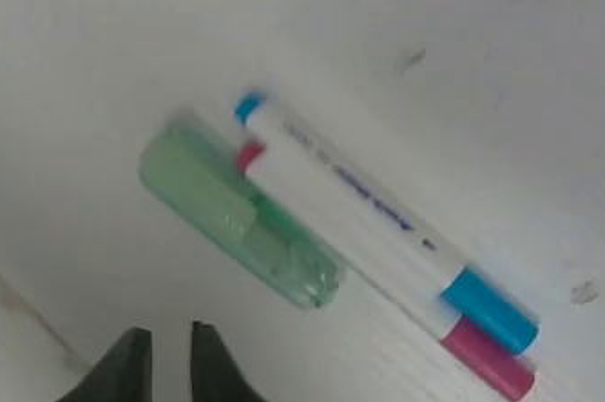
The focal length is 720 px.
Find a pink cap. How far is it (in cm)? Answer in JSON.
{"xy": [506, 372], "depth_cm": 22.3}
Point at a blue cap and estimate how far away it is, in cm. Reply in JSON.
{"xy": [470, 294], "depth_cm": 22.3}
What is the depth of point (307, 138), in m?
0.240
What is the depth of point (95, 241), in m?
0.292
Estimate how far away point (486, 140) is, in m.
0.217
